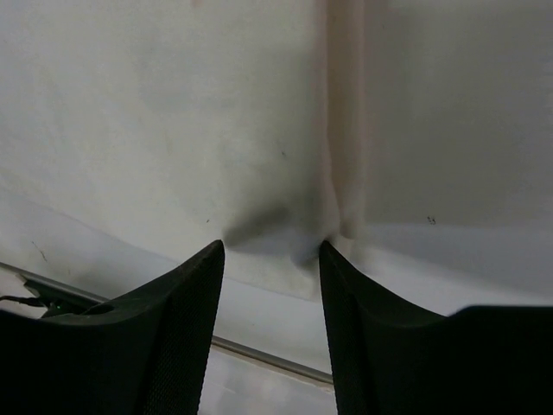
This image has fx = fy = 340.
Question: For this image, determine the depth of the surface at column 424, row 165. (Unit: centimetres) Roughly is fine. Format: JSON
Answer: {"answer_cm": 12}

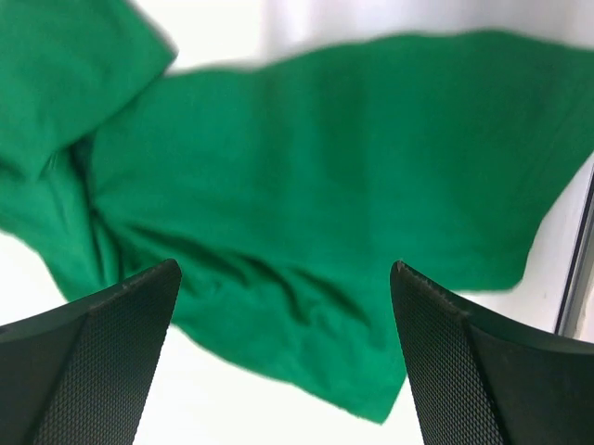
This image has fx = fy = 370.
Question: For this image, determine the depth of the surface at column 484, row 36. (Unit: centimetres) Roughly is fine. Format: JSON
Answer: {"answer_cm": 17}

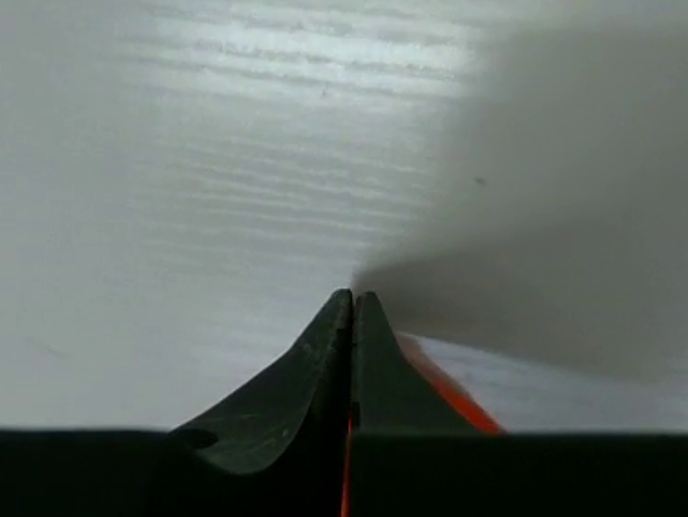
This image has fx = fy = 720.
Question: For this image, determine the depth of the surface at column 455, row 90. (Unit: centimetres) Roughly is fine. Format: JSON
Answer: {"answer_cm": 12}

